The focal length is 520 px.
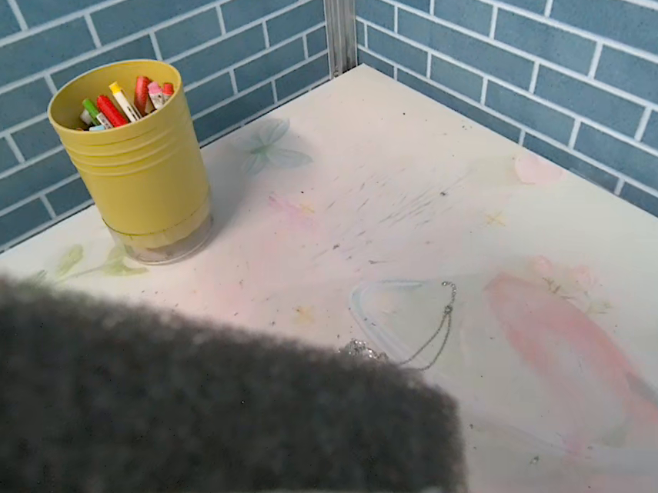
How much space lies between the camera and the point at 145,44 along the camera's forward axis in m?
0.610

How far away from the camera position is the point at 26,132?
1.872ft

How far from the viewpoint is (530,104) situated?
2.015 ft

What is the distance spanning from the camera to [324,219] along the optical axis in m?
0.562

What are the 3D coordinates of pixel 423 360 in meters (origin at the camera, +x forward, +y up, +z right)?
(0.442, -0.090, 0.080)

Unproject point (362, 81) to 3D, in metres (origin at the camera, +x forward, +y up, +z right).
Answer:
(0.751, 0.222, 0.050)

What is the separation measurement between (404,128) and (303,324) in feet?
1.013

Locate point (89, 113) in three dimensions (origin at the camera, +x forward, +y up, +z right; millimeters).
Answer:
(488, 118, -227)

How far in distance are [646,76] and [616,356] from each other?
0.829ft

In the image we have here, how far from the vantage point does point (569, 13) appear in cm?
52.5

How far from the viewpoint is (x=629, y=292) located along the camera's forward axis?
477 mm

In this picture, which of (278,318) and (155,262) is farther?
(155,262)

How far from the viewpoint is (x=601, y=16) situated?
50.4 cm

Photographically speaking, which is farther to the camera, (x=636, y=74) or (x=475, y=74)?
(x=475, y=74)

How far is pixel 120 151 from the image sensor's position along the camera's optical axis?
0.435m

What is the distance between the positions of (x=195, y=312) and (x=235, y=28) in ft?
1.240

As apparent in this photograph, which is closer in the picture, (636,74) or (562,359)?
(562,359)

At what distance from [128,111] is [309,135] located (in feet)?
0.808

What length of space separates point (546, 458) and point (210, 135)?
0.558 meters

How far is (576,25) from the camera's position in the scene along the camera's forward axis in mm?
527

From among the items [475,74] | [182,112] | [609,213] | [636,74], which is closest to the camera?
[182,112]

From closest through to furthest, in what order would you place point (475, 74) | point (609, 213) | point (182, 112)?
point (182, 112) < point (609, 213) < point (475, 74)

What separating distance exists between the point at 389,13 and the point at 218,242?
1.301ft
